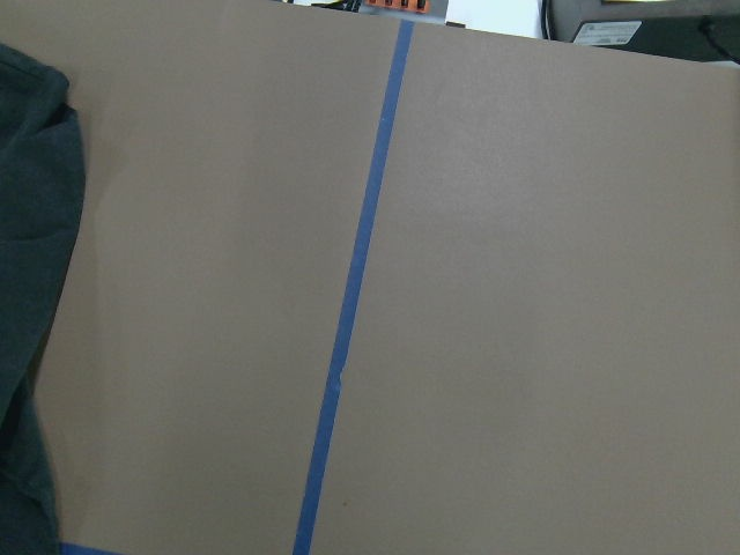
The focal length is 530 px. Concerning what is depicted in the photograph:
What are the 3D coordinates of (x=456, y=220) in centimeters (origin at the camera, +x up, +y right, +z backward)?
(3.8, 5.9, -37.0)

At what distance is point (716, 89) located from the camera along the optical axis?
1.280 ft

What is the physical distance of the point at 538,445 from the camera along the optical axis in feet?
1.10

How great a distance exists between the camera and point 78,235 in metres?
0.37

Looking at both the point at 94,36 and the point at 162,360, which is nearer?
the point at 162,360

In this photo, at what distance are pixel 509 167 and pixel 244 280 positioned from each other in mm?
201

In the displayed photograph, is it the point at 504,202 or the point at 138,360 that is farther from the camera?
the point at 504,202

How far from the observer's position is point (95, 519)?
0.33 metres

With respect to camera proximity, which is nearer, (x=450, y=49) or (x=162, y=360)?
(x=162, y=360)

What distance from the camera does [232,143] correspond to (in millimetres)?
384

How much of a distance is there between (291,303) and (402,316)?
0.244 feet

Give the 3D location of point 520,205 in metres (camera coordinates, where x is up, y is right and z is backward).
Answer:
(0.049, 0.104, -0.372)

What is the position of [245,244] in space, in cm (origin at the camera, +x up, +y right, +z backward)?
(2.1, -8.6, -36.7)

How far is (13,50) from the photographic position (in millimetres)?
396

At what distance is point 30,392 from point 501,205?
33.6cm

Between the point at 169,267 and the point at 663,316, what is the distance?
1.092 ft

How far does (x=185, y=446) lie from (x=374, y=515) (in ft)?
0.41

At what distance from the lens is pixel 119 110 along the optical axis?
1.288ft

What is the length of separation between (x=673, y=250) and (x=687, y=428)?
0.12 meters

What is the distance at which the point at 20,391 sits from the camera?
339mm

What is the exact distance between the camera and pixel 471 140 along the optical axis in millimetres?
383
